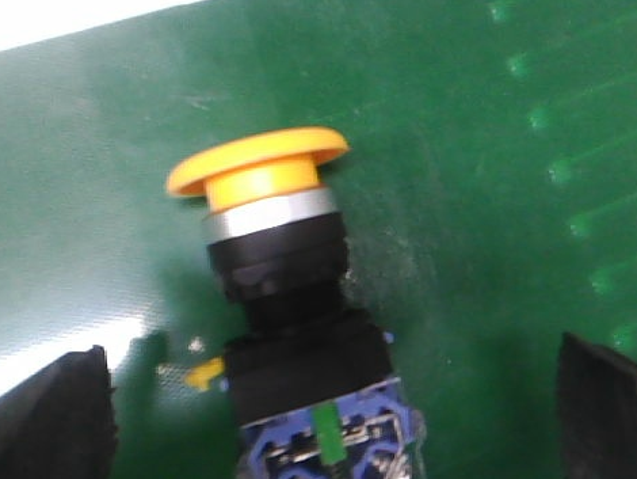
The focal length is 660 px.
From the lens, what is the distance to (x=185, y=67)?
0.535ft

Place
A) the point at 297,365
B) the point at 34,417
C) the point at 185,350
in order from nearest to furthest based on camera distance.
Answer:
the point at 34,417, the point at 297,365, the point at 185,350

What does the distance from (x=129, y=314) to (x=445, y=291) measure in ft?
0.25

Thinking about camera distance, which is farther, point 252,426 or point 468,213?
point 468,213

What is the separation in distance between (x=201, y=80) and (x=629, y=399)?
11.8 centimetres

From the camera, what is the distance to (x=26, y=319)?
0.498 ft

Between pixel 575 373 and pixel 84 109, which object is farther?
pixel 84 109

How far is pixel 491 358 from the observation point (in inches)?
6.46

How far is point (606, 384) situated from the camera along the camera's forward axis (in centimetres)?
9.5

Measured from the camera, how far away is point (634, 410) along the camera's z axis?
0.288ft

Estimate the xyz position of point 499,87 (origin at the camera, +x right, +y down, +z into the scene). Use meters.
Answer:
(0.047, -0.039, 0.172)

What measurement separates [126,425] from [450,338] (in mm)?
78

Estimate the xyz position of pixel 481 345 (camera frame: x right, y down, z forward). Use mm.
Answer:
(41, 26, 164)

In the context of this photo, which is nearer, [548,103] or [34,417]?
[34,417]

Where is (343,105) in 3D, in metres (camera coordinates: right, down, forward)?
(0.006, -0.034, 0.166)

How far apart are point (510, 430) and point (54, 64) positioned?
0.14 m

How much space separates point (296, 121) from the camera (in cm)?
16.4

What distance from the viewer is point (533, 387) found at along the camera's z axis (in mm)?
165

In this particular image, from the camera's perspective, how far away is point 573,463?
10.2cm

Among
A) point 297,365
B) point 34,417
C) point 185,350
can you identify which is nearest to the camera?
point 34,417

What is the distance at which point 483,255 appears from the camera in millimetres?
167

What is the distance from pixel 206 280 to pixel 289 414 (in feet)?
0.15
